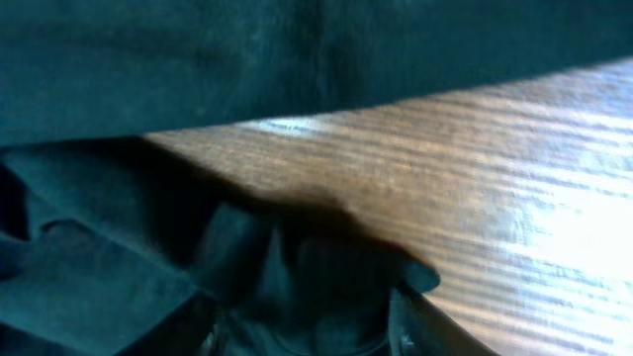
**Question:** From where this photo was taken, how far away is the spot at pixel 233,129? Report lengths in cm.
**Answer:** 8.7 cm

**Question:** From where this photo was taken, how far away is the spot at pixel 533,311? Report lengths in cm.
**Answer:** 9.1 cm

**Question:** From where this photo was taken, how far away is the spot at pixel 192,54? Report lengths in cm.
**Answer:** 7.4 cm

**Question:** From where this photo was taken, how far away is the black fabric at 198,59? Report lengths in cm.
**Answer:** 7.4 cm

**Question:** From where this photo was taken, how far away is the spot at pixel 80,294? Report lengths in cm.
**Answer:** 10.9 cm

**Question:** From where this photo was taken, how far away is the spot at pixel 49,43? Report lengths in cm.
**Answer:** 8.1 cm

